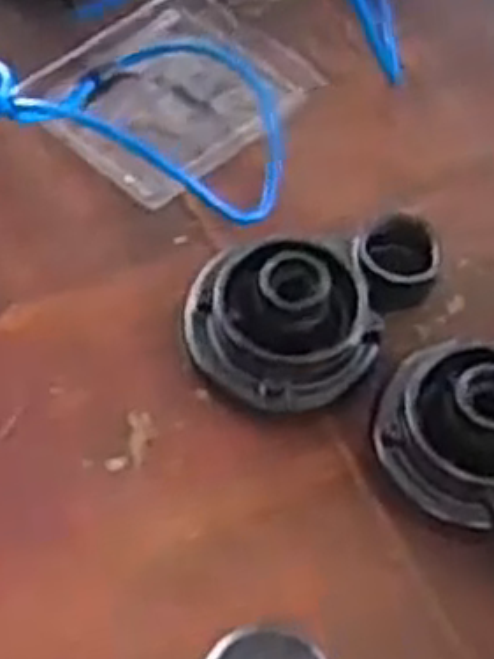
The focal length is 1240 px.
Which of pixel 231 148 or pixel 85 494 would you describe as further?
pixel 231 148

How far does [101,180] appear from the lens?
82.4cm

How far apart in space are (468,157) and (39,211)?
0.299m

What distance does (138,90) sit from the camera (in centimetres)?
91.0

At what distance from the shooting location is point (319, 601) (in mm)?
710

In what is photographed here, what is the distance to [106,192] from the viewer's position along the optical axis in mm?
825

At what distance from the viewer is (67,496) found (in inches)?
28.74

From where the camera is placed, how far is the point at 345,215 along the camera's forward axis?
2.730 feet

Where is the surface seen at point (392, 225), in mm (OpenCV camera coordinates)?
(96, -69, 816)

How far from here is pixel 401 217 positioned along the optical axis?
0.813 metres

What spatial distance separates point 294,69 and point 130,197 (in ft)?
0.562

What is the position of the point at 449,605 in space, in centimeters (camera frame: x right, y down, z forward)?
(11.2, 15.1, 70.4)

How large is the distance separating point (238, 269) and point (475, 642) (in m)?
0.250

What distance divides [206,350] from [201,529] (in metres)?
0.105

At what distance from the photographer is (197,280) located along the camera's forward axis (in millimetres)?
772

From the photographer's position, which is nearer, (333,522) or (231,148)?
(333,522)

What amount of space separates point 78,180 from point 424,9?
0.342m

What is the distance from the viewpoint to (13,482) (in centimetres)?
72.7

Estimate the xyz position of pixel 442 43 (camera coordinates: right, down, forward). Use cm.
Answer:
(15.7, -23.0, 97.8)

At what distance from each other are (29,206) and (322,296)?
22.1 cm
